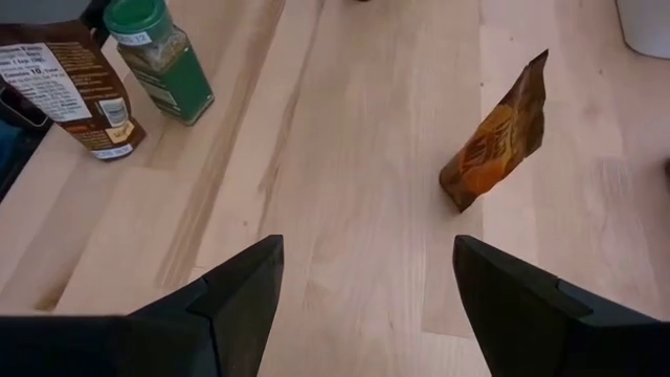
lateral correction for the green-lidded jar - Left by 148 millimeters.
tool tip to the orange-brown packet seen at (506, 139) along axis - 133 millimeters.
the orange-brown packet seen at (506, 139) lateral displacement - Right by 106 millimeters.
the green-lidded jar above/below tool axis (wrist cam) - Up by 64 millimeters.
TCP to the green-lidded jar along tool axis - 182 millimeters.
